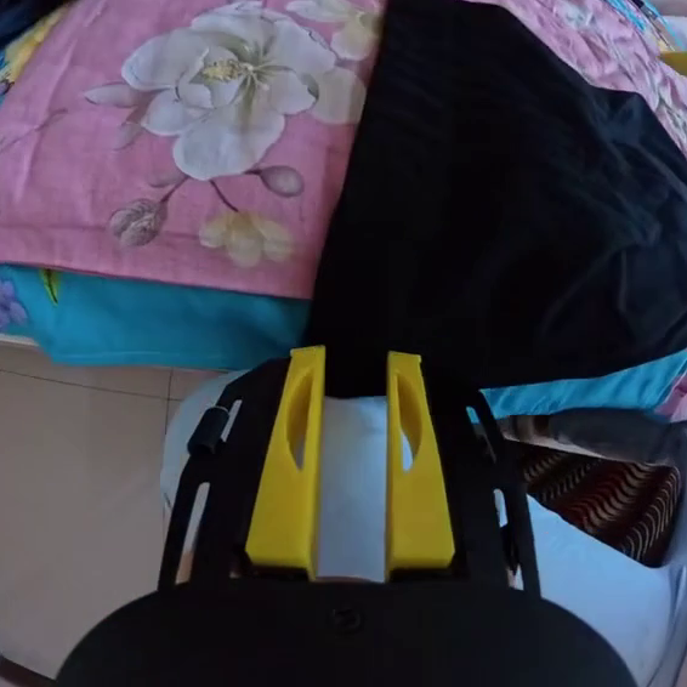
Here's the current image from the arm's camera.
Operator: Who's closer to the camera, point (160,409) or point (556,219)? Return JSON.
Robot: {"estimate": "point (556,219)"}
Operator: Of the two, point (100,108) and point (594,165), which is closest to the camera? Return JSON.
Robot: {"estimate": "point (100,108)"}
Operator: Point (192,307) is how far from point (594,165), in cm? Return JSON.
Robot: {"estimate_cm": 27.6}
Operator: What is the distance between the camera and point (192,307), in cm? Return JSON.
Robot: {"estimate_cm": 17.6}
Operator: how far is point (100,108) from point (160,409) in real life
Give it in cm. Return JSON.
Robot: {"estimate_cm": 65.9}
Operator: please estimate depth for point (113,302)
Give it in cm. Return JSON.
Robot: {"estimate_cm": 17.0}
